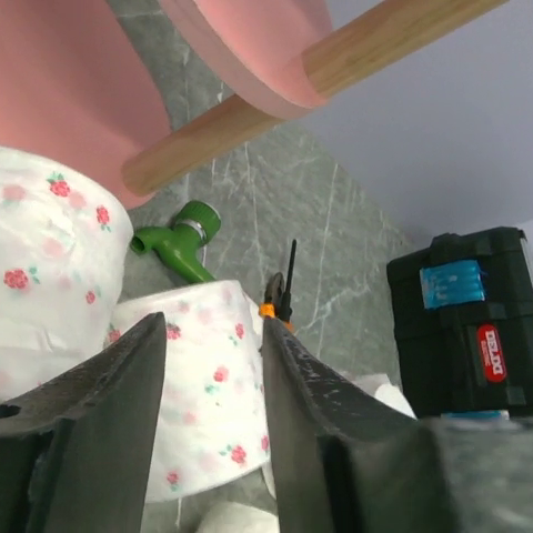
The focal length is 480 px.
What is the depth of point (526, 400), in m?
0.61
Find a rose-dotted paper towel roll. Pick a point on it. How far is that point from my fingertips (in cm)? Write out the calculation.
Where the fingertips would meet: at (213, 325), depth ≈ 14.9 cm
Rose-dotted paper towel roll: at (209, 449), depth ≈ 26.7 cm
Forward = object depth - fingertip depth = 26.7 - 14.9 = 11.8 cm
Right of the fingertips ≈ -0.7 cm
Down from the fingertips ≈ 8.3 cm
Straight-line distance = √(forward² + right² + down²) = √(11.8² + (-0.7)² + 8.3²) = 14.4 cm
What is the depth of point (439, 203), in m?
0.87
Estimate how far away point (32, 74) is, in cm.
32.6
